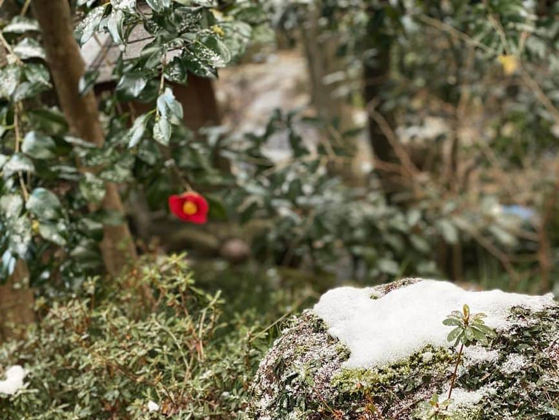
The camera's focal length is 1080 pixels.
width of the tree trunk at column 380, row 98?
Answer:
0.3 feet.
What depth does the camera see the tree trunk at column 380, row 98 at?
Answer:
13.0 feet.
